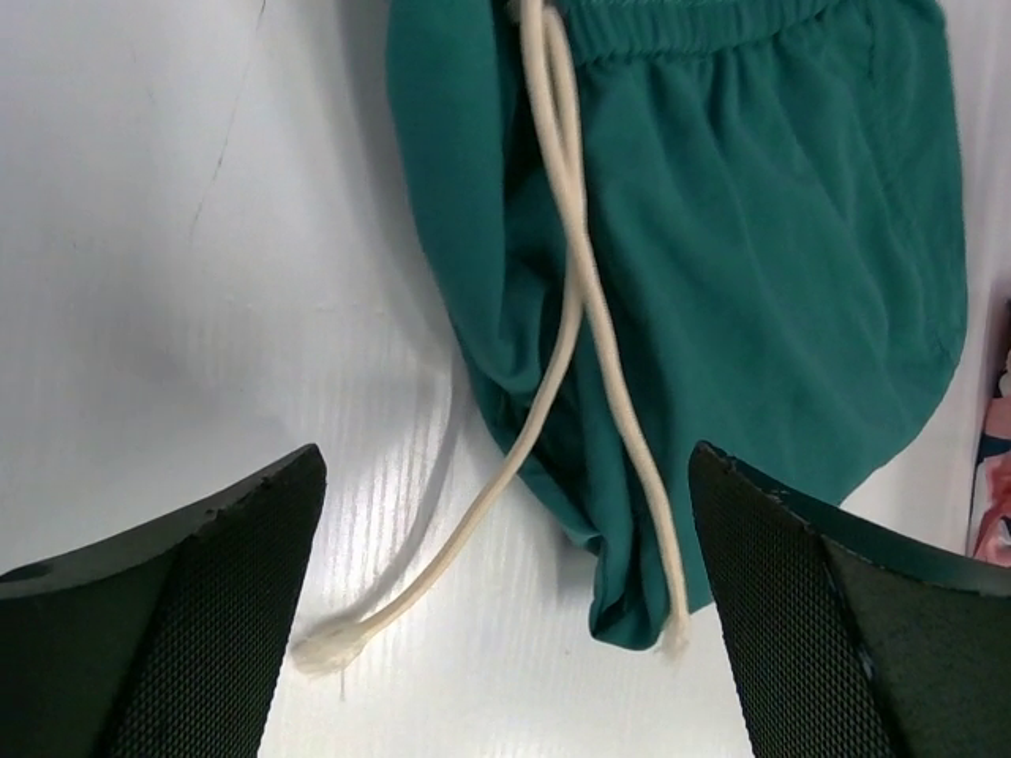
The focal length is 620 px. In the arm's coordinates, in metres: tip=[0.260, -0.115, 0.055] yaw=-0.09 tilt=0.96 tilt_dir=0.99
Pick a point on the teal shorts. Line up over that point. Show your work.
Teal shorts: pixel (770, 141)
Going straight down, the gripper lands at: (412, 429)
Error right in the picture ~ 0.126 m
Error up in the picture ~ 0.098 m
Picture right, in the arm's axes = (cos(yaw), sin(yaw)) = (cos(-0.09), sin(-0.09)) = (0.996, -0.090)
Picture up, in the arm's axes = (-sin(yaw), cos(yaw)) = (0.090, 0.996)
Move = error right * picture right + error up * picture up = 0.126 * (0.996, -0.090) + 0.098 * (0.090, 0.996) = (0.134, 0.086) m
New position = tip + move = (0.260, -0.115) + (0.134, 0.086) = (0.394, -0.029) m
Length of the move = sqrt(0.134**2 + 0.086**2) = 0.159 m
Lined up before the move (within 0.02 m)? 0.159 >= 0.02, so no
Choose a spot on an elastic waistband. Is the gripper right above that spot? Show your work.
Elastic waistband: pixel (605, 27)
Going straight down, the gripper lands at: (412, 429)
Error right in the picture ~ 0.043 m
Error up in the picture ~ 0.114 m
Picture right, in the arm's axes = (cos(yaw), sin(yaw)) = (cos(-0.09), sin(-0.09)) = (0.996, -0.090)
Picture up, in the arm's axes = (-sin(yaw), cos(yaw)) = (0.090, 0.996)
Move = error right * picture right + error up * picture up = 0.043 * (0.996, -0.090) + 0.114 * (0.090, 0.996) = (0.053, 0.110) m
New position = tip + move = (0.260, -0.115) + (0.053, 0.110) = (0.313, -0.005) m
Length of the move = sqrt(0.053**2 + 0.110**2) = 0.122 m
Lined up (within 0.02 m)? 0.122 >= 0.02, so no
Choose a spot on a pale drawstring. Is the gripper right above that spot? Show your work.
Pale drawstring: pixel (335, 643)
Going straight down, the gripper lands at: (412, 429)
Error right in the picture ~ -0.026 m
Error up in the picture ~ -0.062 m
Picture right, in the arm's axes = (cos(yaw), sin(yaw)) = (cos(-0.09), sin(-0.09)) = (0.996, -0.090)
Picture up, in the arm's axes = (-sin(yaw), cos(yaw)) = (0.090, 0.996)
Move = error right * picture right + error up * picture up = -0.026 * (0.996, -0.090) + (-0.062) * (0.090, 0.996) = (-0.031, -0.059) m
New position = tip + move = (0.260, -0.115) + (-0.031, -0.059) = (0.229, -0.174) m
Length of the move = sqrt((-0.031)**2 + (-0.059)**2) = 0.067 m
Lined up (within 0.02 m)? 0.067 >= 0.02, so no
